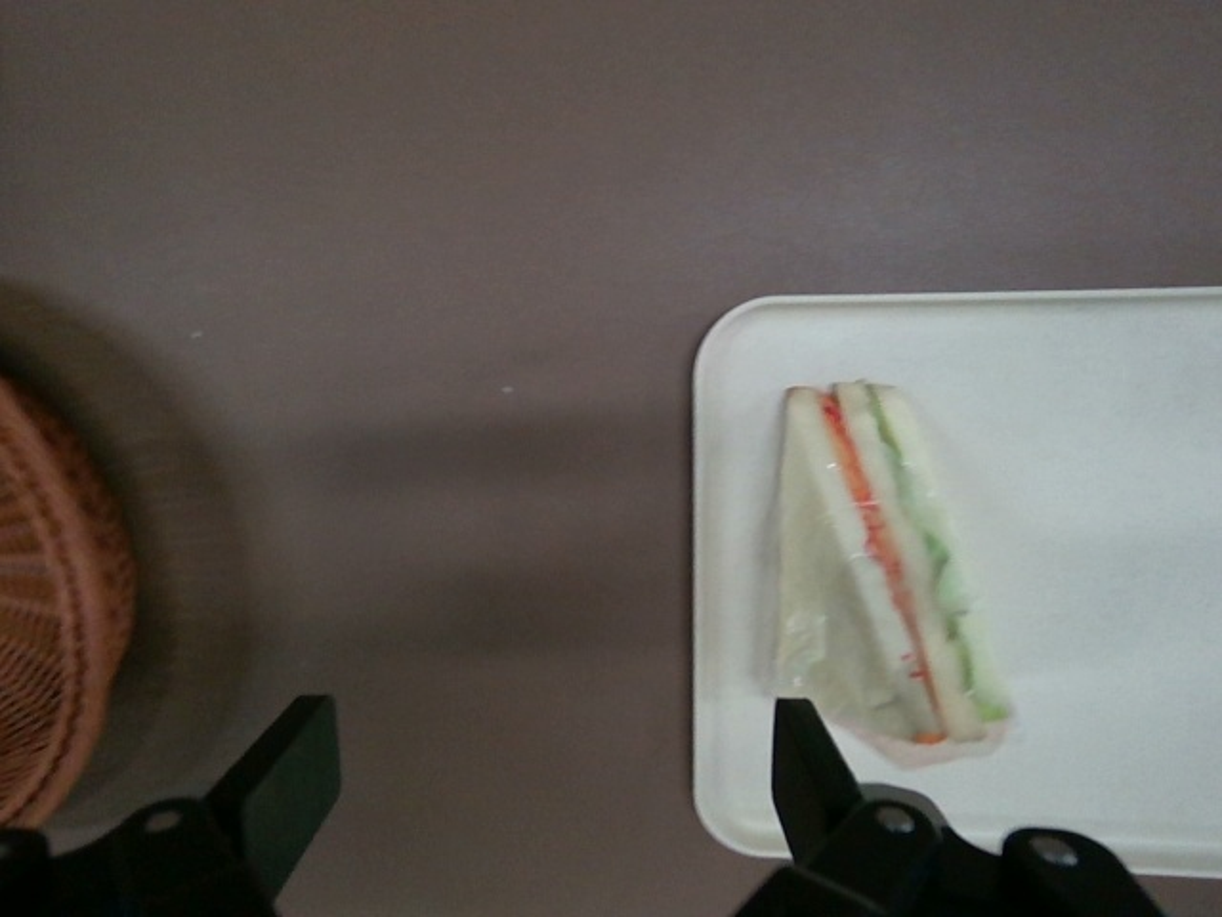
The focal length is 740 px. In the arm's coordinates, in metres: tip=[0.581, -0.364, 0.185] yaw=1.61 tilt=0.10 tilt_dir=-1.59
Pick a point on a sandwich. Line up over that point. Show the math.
Sandwich: at (881, 635)
Spot straight below the gripper: (628, 518)
Gap right in the picture ≈ 0.096 m
Gap up in the picture ≈ -0.025 m
Picture right, in the arm's axes = (cos(yaw), sin(yaw)) = (cos(1.61), sin(1.61)) = (-0.039, 0.999)
Picture up, in the arm's axes = (-sin(yaw), cos(yaw)) = (-0.999, -0.039)
Move = gap right × picture right + gap up × picture up = 0.096 × (-0.039, 0.999) + (-0.025) × (-0.999, -0.039) = (0.021, 0.097) m
New position = tip + move = (0.581, -0.364) + (0.021, 0.097) = (0.602, -0.267) m
Length of the move = √(0.021² + 0.097²) = 0.099 m
Lined up before moving (within 0.02 m)? 0.099 ≥ 0.02, so no
